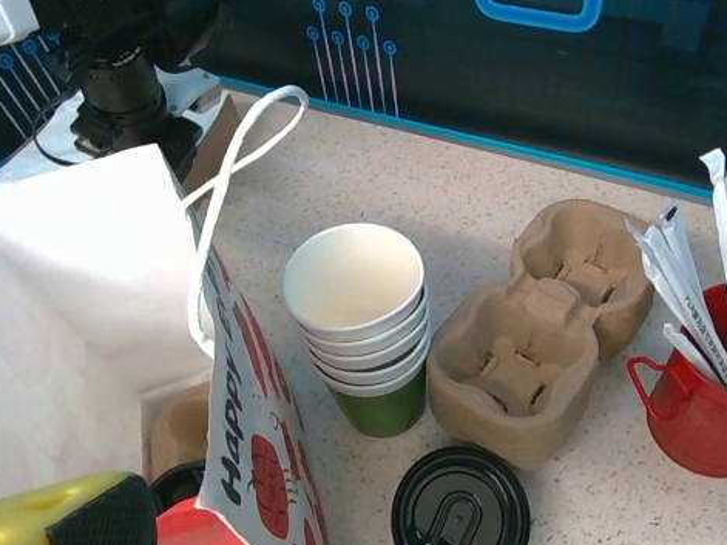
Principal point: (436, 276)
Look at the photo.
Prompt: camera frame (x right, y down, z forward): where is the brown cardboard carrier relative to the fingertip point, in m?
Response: 0.077, 0.009, 0.342

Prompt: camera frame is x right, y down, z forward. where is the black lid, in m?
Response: 0.018, 0.162, 0.397

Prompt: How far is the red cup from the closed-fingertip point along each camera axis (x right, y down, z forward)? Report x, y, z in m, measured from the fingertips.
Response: 0.179, 0.058, 0.299

